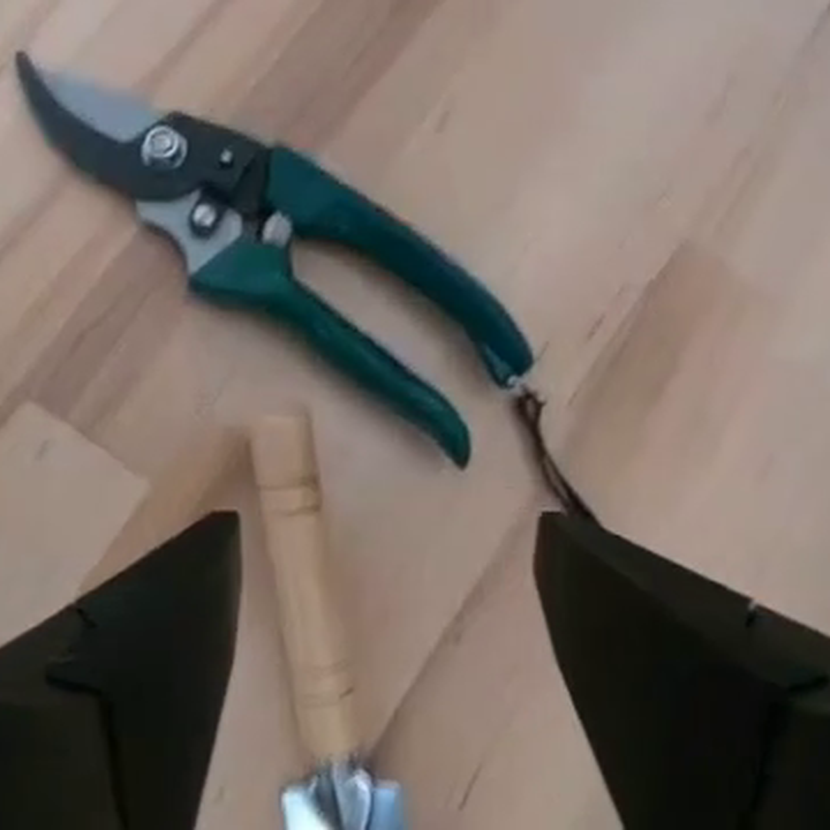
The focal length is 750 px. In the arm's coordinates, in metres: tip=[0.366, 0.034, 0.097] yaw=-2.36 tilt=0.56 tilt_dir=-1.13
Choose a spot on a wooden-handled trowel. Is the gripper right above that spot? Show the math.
Wooden-handled trowel: pixel (303, 586)
Where the gripper would land: (300, 553)
Gap right in the image ≈ 0.001 m
Gap up in the image ≈ -0.009 m
Image right, in the arm's axes = (cos(yaw), sin(yaw)) = (cos(-2.36), sin(-2.36)) = (-0.710, -0.704)
Image up, in the arm's axes = (-sin(yaw), cos(yaw)) = (0.704, -0.710)
Move = gap right · image right + gap up · image up = 0.001 · (-0.710, -0.704) + (-0.009) · (0.704, -0.710) = (-0.007, 0.006) m
Target = tip + move = (0.366, 0.034) + (-0.007, 0.006) = (0.359, 0.040) m
Distance to move = √((-0.007)² + 0.006²) = 0.009 m
Lined up (within 0.02 m)? 0.009 < 0.02, so yes
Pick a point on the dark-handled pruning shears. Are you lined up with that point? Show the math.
Dark-handled pruning shears: pixel (277, 240)
Where the gripper would land: (300, 553)
Gap right in the image ≈ -0.006 m
Gap up in the image ≈ 0.085 m
Image right, in the arm's axes = (cos(yaw), sin(yaw)) = (cos(-2.36), sin(-2.36)) = (-0.710, -0.704)
Image up, in the arm's axes = (-sin(yaw), cos(yaw)) = (0.704, -0.710)
Move = gap right · image right + gap up · image up = -0.006 · (-0.710, -0.704) + 0.085 · (0.704, -0.710) = (0.064, -0.056) m
Target = tip + move = (0.366, 0.034) + (0.064, -0.056) = (0.430, -0.022) m
Distance to move = √(0.064² + (-0.056)²) = 0.085 m
Lined up (within 0.02 m)? 0.085 ≥ 0.02, so no
